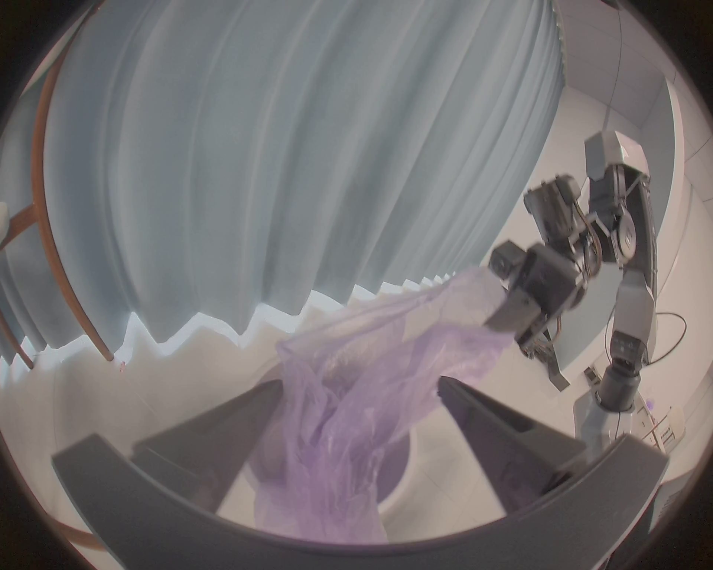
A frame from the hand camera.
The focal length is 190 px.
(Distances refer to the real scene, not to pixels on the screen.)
- line length the spot at pixel (332, 157) to the spot at pixel (351, 212): 19.7 cm
- more distant of the spot at pixel (387, 297) / the spot at pixel (286, 331): The spot at pixel (387, 297)
- line length the spot at pixel (277, 127) to the spot at pixel (286, 331): 53.3 cm
